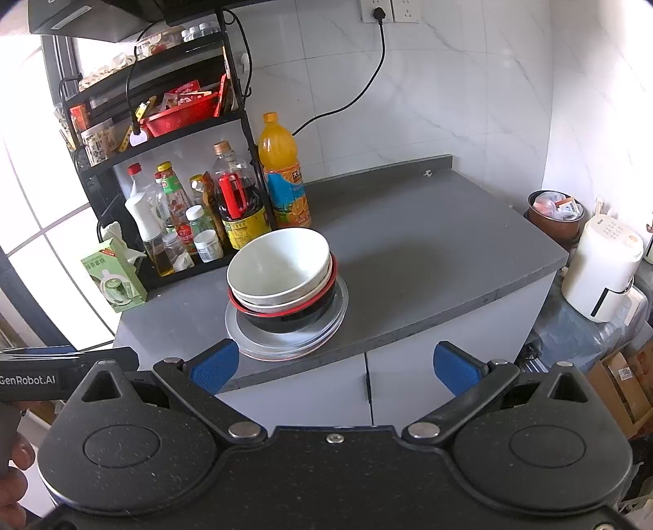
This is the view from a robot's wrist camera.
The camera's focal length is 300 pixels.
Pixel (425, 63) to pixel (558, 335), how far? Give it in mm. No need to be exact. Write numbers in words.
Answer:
Nine hundred seventeen millimetres
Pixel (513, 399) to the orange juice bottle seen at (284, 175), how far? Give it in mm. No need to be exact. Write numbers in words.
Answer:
Six hundred twenty-six millimetres
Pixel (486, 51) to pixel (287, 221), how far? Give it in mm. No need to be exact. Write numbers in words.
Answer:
Eight hundred fifty-six millimetres
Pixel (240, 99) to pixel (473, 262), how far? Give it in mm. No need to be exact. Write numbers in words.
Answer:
Five hundred seventy-one millimetres
